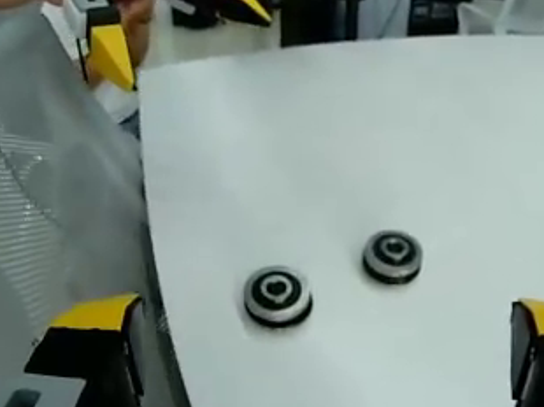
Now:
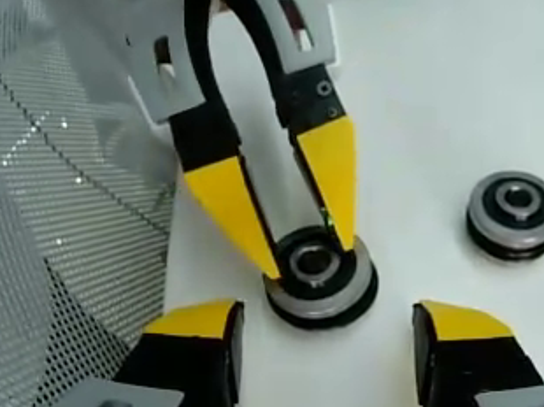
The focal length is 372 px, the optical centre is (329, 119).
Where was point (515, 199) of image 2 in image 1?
[392, 248]
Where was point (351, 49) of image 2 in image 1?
[268, 124]
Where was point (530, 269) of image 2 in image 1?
[402, 290]
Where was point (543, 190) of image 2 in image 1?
[411, 242]
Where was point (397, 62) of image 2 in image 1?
[305, 138]
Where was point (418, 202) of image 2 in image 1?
[329, 249]
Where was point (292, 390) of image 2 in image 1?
[270, 367]
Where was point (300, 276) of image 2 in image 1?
[268, 297]
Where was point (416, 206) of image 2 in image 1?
[328, 251]
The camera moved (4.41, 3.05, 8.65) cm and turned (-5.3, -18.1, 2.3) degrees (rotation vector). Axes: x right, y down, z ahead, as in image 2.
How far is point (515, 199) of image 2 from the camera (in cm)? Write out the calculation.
Same point in image 1: (392, 248)
Lens distortion: too large to triangulate
Estimated depth ≈ 14.1 cm
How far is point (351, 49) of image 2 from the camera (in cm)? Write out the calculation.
Same point in image 1: (268, 124)
Lens distortion: small
With the camera's turn undone = (268, 124) rotated by (5.3, 18.1, -2.3) degrees = (386, 89)
Disparity in y = 89 - 49 = 40 px
Pixels from centre = 89 - 119 = -30 px
Depth = (focal length × move down - pixels from centre × move ahead) / disparity = (372 × 3.05 - (-30) × 8.65) / 40 = (1134.6 - (-259.5)) / 40 = 1394.1 / 40 = 34.9 cm
